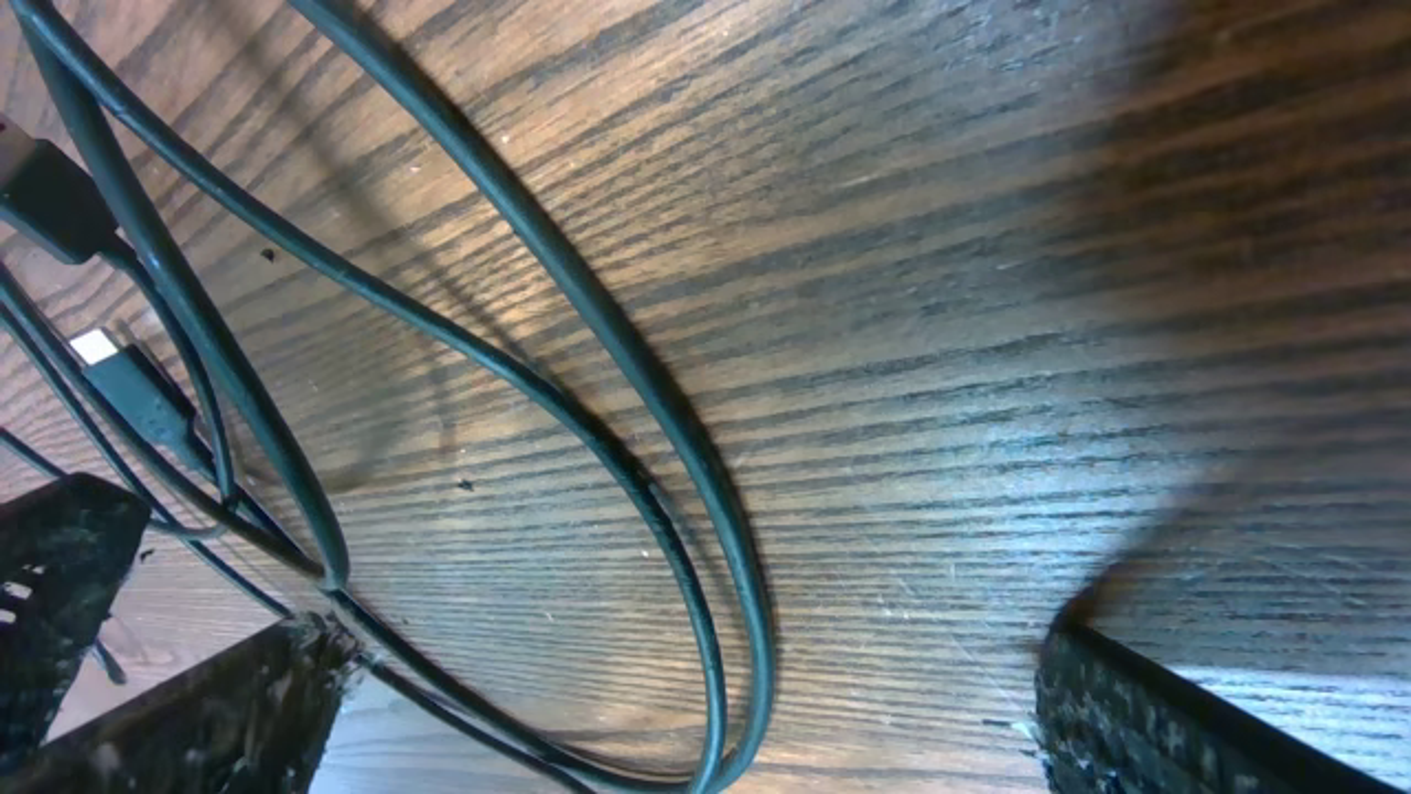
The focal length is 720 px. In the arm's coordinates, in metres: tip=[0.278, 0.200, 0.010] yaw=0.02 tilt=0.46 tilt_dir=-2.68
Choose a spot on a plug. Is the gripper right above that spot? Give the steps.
Plug: pixel (51, 199)
Spot straight below the gripper: (758, 541)
Offset right in the image ≈ -0.137 m
Offset up in the image ≈ 0.037 m
Image right, in the arm's axes = (cos(yaw), sin(yaw)) = (cos(0.02), sin(0.02)) = (1.000, 0.020)
Image up, in the arm's axes = (-sin(yaw), cos(yaw)) = (-0.020, 1.000)
Move = offset right · image right + offset up · image up = -0.137 · (1.000, 0.020) + 0.037 · (-0.020, 1.000) = (-0.138, 0.034) m
Target = tip + move = (0.278, 0.200) + (-0.138, 0.034) = (0.140, 0.234) m
Distance to move = √((-0.138)² + 0.034²) = 0.142 m
Lined up (within 0.02 m)? 0.142 ≥ 0.02, so no
